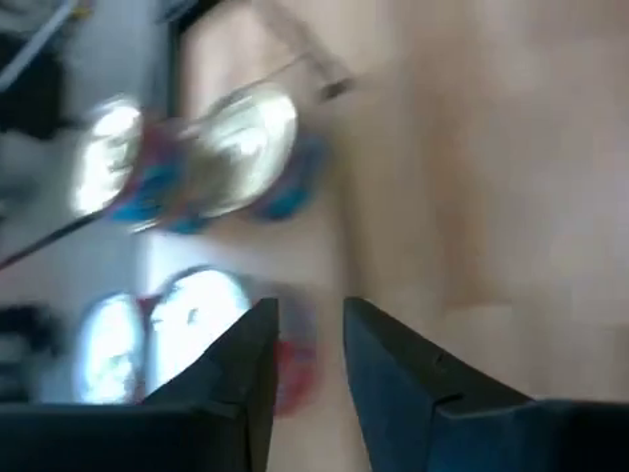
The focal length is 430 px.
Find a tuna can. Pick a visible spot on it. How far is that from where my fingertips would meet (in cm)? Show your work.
Where the fingertips would meet: pixel (316, 319), depth ~ 11.0 cm
Tuna can: pixel (129, 152), depth ~ 27.7 cm
Forward = object depth - fingertip depth = 27.7 - 11.0 = 16.7 cm
Right of the fingertips ~ -10.4 cm
Down from the fingertips ~ -7.8 cm
Total distance = sqrt(forward**2 + right**2 + down**2) = sqrt(16.7**2 + (-10.4)**2 + (-7.8)**2) = 21.2 cm
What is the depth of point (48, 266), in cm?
261.9
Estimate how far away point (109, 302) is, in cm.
29.3
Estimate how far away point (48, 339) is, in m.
2.420
